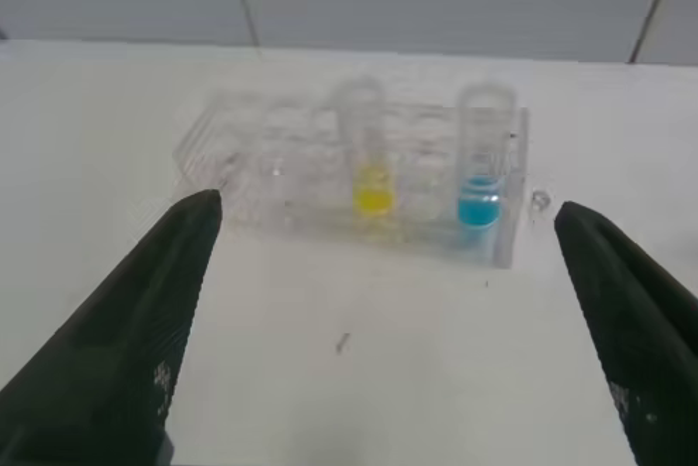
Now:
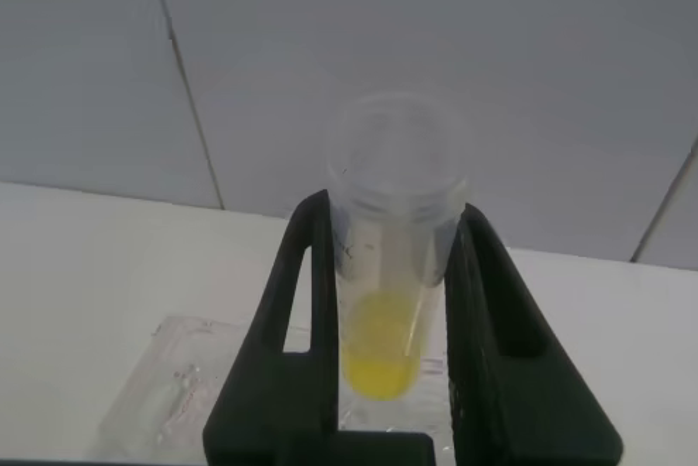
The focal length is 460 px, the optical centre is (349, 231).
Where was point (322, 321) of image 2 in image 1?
on the gripper
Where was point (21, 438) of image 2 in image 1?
[113, 205]
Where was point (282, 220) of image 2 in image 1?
[310, 52]
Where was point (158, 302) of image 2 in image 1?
[208, 116]
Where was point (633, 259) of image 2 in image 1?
[631, 59]
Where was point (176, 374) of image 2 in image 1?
[227, 161]
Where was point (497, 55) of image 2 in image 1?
out of view
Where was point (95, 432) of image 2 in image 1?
[168, 199]
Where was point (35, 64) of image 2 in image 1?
out of view
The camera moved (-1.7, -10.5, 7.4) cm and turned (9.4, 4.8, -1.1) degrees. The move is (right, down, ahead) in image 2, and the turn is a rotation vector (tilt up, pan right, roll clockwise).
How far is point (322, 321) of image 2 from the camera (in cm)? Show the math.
Same point in image 1: it moves with the camera, so can't triangulate
Estimated depth ≈ 8.8 cm
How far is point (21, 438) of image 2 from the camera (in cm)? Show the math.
Same point in image 1: (113, 205)
Lens distortion: small
Without the rotation = (113, 205) rotated by (-9.4, -4.8, 1.1) degrees = (61, 276)
Disparity in y = 276 - 438 = -162 px
Pixels from centre = 276 - 231 = 45 px
Depth = (focal length · move down - pixels from centre · move ahead) / disparity = (460 · (-10.5) - 45 · 7.4) / (-162) = (-4830 - 333) / (-162) = -5163 / (-162) = 31.9 cm
